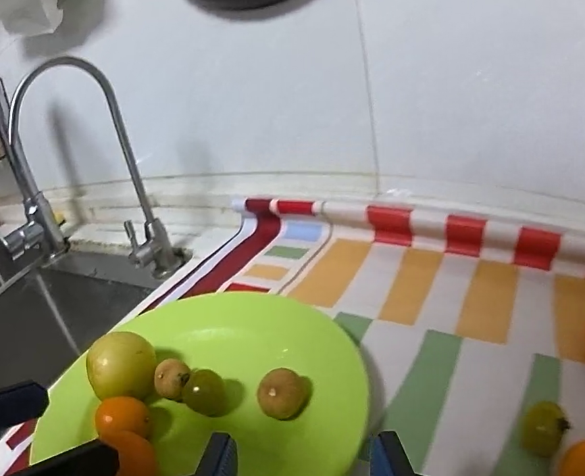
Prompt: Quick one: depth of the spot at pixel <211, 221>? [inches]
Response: 19.8 inches

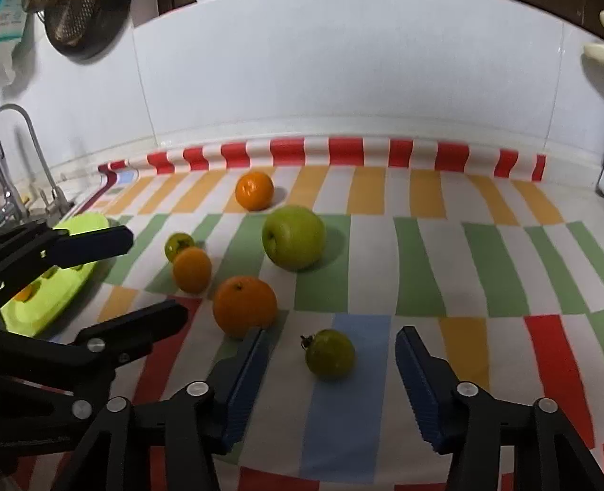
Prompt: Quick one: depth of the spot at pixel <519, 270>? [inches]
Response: 7.7 inches

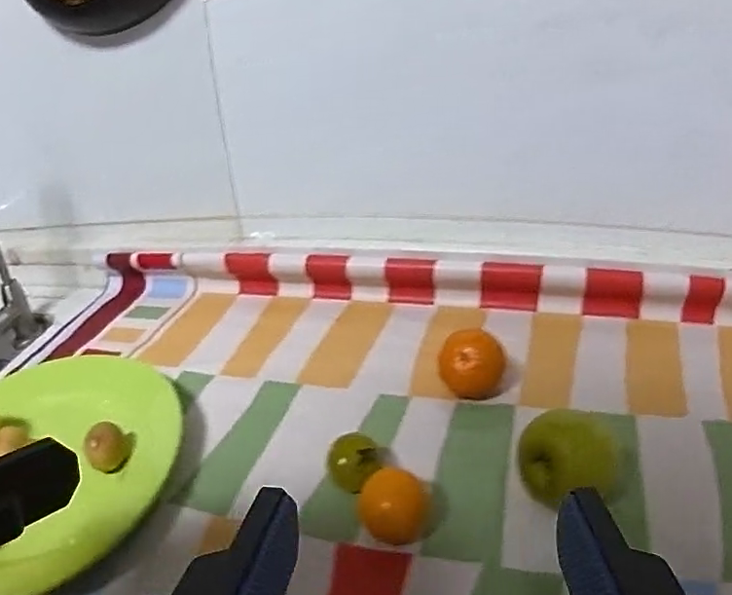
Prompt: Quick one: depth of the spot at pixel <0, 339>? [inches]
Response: 21.0 inches

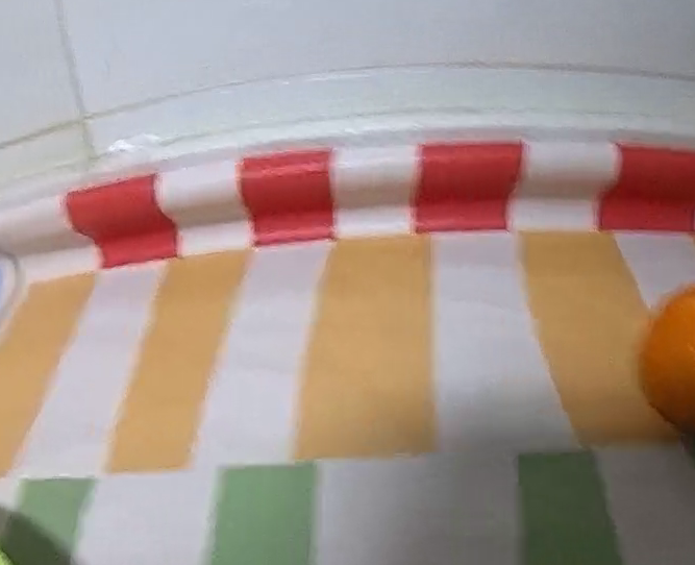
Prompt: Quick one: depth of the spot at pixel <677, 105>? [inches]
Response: 8.9 inches

